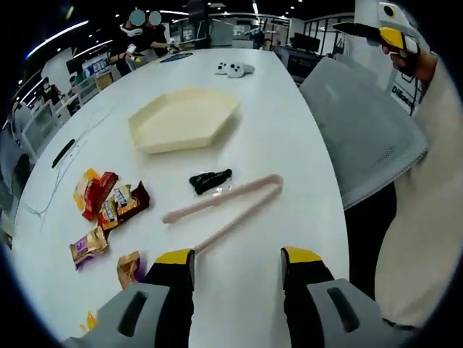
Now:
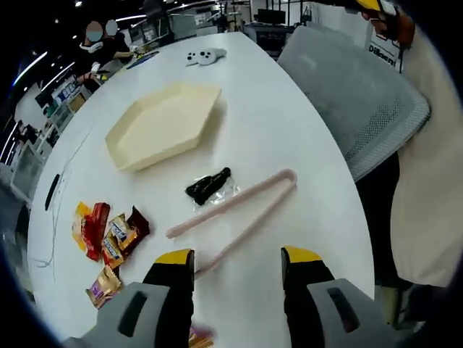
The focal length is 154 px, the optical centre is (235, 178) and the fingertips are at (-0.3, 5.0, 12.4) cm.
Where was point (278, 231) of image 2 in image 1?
[258, 228]
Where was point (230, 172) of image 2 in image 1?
[231, 173]
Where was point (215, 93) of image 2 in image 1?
[235, 104]
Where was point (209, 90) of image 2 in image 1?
[230, 101]
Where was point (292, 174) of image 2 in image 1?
[279, 179]
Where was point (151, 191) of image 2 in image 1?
[159, 173]
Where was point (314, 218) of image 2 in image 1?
[293, 221]
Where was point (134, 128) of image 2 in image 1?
[157, 117]
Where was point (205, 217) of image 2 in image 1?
[199, 207]
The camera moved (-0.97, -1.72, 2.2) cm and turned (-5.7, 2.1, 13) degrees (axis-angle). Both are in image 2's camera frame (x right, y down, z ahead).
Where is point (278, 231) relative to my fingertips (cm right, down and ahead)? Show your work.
Match in image 1: (258, 228)
Lens distortion: small
Without the rotation = (258, 228) rotated by (5.7, -2.1, -13) degrees = (260, 206)
Shift in y = 206 - 231 = -25 px
Pixels from centre = 206 - 178 = 28 px
Depth = (focal length * move down - pixels from centre * move ahead) / shift = (154 * (-1.72) - 28 * 2.2) / (-25) = (-264.88 - 61.6) / (-25) = -326.48 / (-25) = 13.1 cm
Right of the camera ≈ 3.9 cm
Down from the camera ≈ 4.9 cm
From the fingertips = (right, down, depth) - fingertips = (3.9, 4.9, 13.1) - (-0.3, 5.0, 12.4) = (4.2, -0.1, 0.7) cm
Between the fingers? maybe
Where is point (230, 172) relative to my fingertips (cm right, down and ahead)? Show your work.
Match in image 1: (231, 173)
Lens distortion: small
Without the rotation = (231, 173) rotated by (5.7, -2.1, -13) degrees = (223, 159)
Shift in y = 159 - 172 = -13 px
Pixels from centre = 159 - 178 = -19 px
Depth = (focal length * move down - pixels from centre * move ahead) / shift = (154 * (-1.72) - (-19) * 2.2) / (-13) = (-264.88 - (-41.8)) / (-13) = -223.08 / (-13) = 17.2 cm
Right of the camera = (x - centre x) * depth / focal length = (230 - 235) * 17.2 / 154 = -0.6 cm
Down from the camera = (y - centre y) * depth / focal length = (172 - 178) * 17.2 / 154 = -0.7 cm
From the fingertips = (right, down, depth) - fingertips = (-0.6, -0.7, 17.2) - (-0.3, 5.0, 12.4) = (-0.3, -5.7, 4.8) cm
Between the fingers? no
